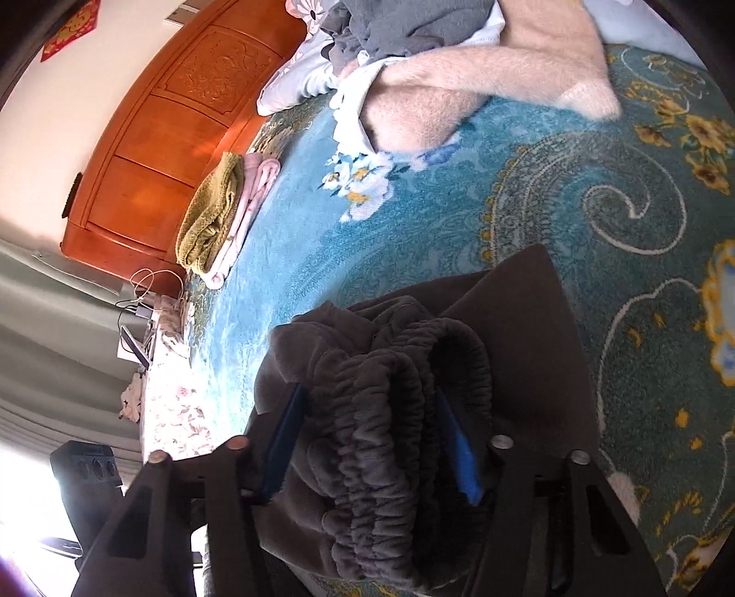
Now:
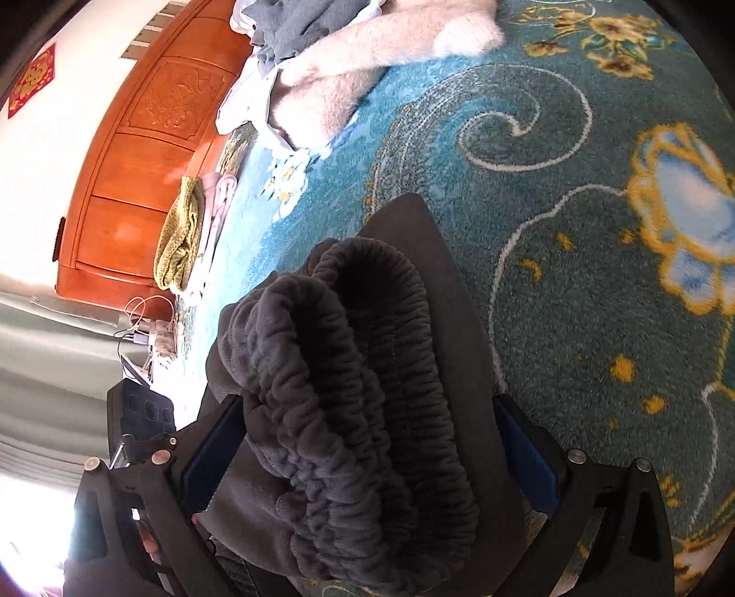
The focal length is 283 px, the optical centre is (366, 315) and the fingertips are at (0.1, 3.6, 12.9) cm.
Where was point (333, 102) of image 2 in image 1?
[439, 117]
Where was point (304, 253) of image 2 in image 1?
[395, 268]
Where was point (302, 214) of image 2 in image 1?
[388, 224]
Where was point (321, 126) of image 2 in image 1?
[420, 136]
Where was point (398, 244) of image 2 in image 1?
[531, 297]
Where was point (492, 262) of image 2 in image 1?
[606, 325]
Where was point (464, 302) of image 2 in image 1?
[579, 355]
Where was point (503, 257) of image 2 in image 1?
[615, 323]
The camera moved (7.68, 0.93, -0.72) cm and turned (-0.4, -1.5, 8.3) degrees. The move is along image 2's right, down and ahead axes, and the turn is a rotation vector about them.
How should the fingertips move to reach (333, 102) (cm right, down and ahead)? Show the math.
Same point in image 1: (439, 117)
Lens distortion: too large to triangulate
Depth by eye ≈ 21.1 cm
Right of the camera ≈ -3.1 cm
Down from the camera ≈ -20.2 cm
From the fingertips = (right, down, depth) - fingertips = (-3.1, -20.2, 21.1) - (0.1, 3.6, 12.9) = (-3.2, -23.8, 8.2) cm
Is that point where the fingertips would close? no
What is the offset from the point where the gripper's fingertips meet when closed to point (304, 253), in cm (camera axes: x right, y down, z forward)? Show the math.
Same point in image 1: (395, 268)
Lens distortion: small
With the camera's turn undone = (395, 268) rotated by (0.4, 1.5, -8.3) degrees = (395, 262)
Parallax in x = 395 - 304 = 91 px
Pixels from centre = 395 - 366 = 29 px
Depth = (focal length × move right - pixels from centre × move ahead) / parallax = (283 × 7.68 - 29 × (-0.72)) / 91 = (2173.44 - (-20.88)) / 91 = 2194.32 / 91 = 24.1 cm
Right of the camera ≈ -5.4 cm
Down from the camera ≈ -5.4 cm
From the fingertips = (right, down, depth) - fingertips = (-5.4, -5.4, 24.1) - (0.1, 3.6, 12.9) = (-5.5, -9.0, 11.2) cm
Is that point where the fingertips would close? no
